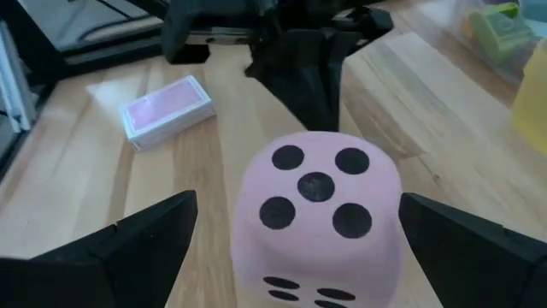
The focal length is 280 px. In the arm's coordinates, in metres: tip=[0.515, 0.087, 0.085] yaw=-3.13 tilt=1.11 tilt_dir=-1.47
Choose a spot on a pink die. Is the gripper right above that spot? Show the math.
Pink die: at (318, 235)
Spot straight below the gripper: (305, 225)
Error right in the image ≈ 0.005 m
Error up in the image ≈ -0.005 m
Image right, in the arm's axes = (cos(yaw), sin(yaw)) = (cos(-3.13), sin(-3.13)) = (-1.000, -0.012)
Image up, in the arm's axes = (-sin(yaw), cos(yaw)) = (0.012, -1.000)
Move = error right · image right + error up · image up = 0.005 · (-1.000, -0.012) + (-0.005) · (0.012, -1.000) = (-0.005, 0.005) m
Target = tip + move = (0.515, 0.087) + (-0.005, 0.005) = (0.510, 0.092) m
Distance to move = √((-0.005)² + 0.005²) = 0.007 m
Lined up (within 0.02 m)? 0.007 < 0.02, so yes
